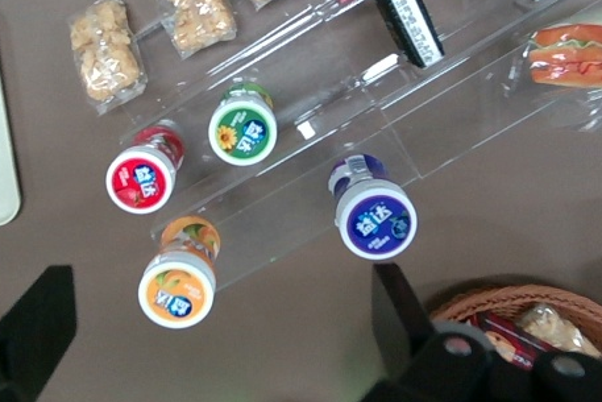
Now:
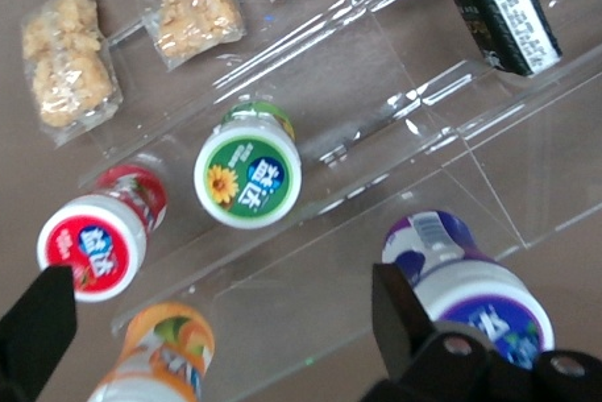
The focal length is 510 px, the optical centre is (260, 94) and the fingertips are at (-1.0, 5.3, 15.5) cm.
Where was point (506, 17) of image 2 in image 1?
[409, 30]
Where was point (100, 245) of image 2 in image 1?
[147, 177]
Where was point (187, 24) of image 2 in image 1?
[196, 26]
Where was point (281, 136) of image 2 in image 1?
[264, 106]
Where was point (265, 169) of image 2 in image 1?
[254, 127]
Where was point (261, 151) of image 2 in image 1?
[251, 116]
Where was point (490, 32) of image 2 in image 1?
[400, 39]
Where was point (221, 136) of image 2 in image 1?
[226, 107]
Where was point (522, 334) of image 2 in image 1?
[399, 217]
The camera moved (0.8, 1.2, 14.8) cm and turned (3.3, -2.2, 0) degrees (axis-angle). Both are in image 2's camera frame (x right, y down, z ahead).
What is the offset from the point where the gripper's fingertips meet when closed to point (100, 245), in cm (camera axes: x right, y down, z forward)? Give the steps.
Same point in image 1: (147, 177)
Lens distortion: small
With the camera's turn undone = (147, 177) rotated by (-3.3, 2.2, 0) degrees = (166, 207)
Parallax in x = 166 - 100 = 66 px
Pixels from centre = 166 - 260 = -94 px
Depth = (focal length * move right - pixels from centre * move ahead) / parallax = (510 * 0.8 - (-94) * 14.8) / 66 = (408 - (-1391.2)) / 66 = 1799.2 / 66 = 27.3 cm
Right of the camera = (x - centre x) * depth / focal length = (100 - 260) * 27.3 / 510 = -8.6 cm
Down from the camera = (y - centre y) * depth / focal length = (245 - 94) * 27.3 / 510 = 8.1 cm
Offset = (right, down, depth) - fingertips = (-8.6, 8.1, 27.3) - (-1.0, 5.3, 15.5) = (-7.6, 2.8, 11.8) cm
Between the fingers? no
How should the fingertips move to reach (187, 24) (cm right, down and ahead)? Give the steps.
Same point in image 1: (196, 26)
Lens distortion: small
With the camera's turn undone = (196, 26) rotated by (-3.3, 2.2, 0) degrees = (216, 56)
Parallax in y = 56 - 24 = 32 px
Pixels from centre = 56 - 94 = -38 px
Depth = (focal length * move down - pixels from centre * move ahead) / parallax = (510 * 1.2 - (-38) * 14.8) / 32 = (612 - (-562.4)) / 32 = 1174.4 / 32 = 36.7 cm
Right of the camera = (x - centre x) * depth / focal length = (187 - 260) * 36.7 / 510 = -5.3 cm
Down from the camera = (y - centre y) * depth / focal length = (24 - 94) * 36.7 / 510 = -5.0 cm
Offset = (right, down, depth) - fingertips = (-5.3, -5.0, 36.7) - (-1.0, 5.3, 15.5) = (-4.3, -10.3, 21.2) cm
Between the fingers? no
